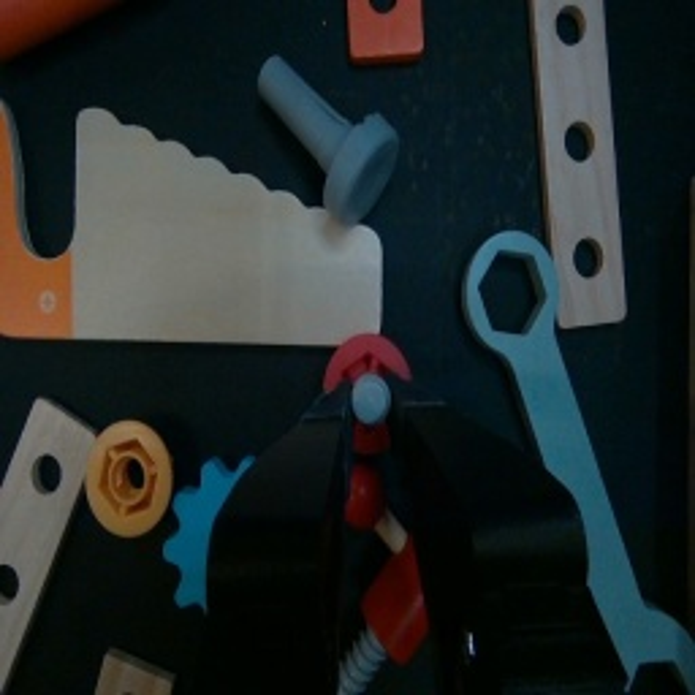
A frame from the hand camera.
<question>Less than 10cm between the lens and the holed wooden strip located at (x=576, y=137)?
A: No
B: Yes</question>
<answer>A</answer>
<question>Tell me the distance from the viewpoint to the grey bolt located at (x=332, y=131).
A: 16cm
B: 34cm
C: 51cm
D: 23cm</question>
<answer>A</answer>
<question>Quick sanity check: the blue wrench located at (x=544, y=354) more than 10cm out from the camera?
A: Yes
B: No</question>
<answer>A</answer>
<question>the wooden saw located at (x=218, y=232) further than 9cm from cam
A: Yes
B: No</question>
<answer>A</answer>
